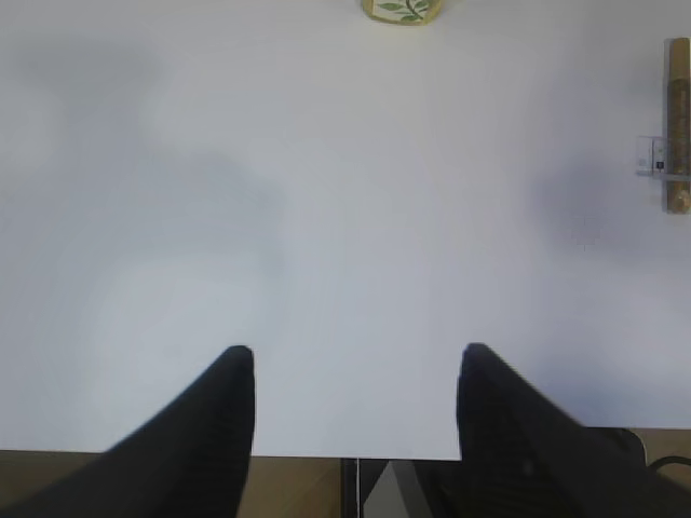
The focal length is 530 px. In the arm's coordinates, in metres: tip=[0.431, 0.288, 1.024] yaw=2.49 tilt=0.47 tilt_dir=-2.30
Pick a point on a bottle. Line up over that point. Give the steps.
Bottle: at (404, 16)
Where the gripper would land: (336, 323)
Gap right in the picture ≈ 0.047 m
Gap up in the picture ≈ 0.221 m
Picture right, in the arm's axes = (cos(yaw), sin(yaw)) = (cos(2.49), sin(2.49)) = (-0.795, 0.606)
Picture up, in the arm's axes = (-sin(yaw), cos(yaw)) = (-0.606, -0.795)
Move = gap right × picture right + gap up × picture up = 0.047 × (-0.795, 0.606) + 0.221 × (-0.606, -0.795) = (-0.171, -0.147) m
Target = tip + move = (0.431, 0.288) + (-0.171, -0.147) = (0.260, 0.141) m
Length of the move = √((-0.171)² + (-0.147)²) = 0.225 m
Lined up to begin with (within 0.02 m)? 0.225 ≥ 0.02, so no
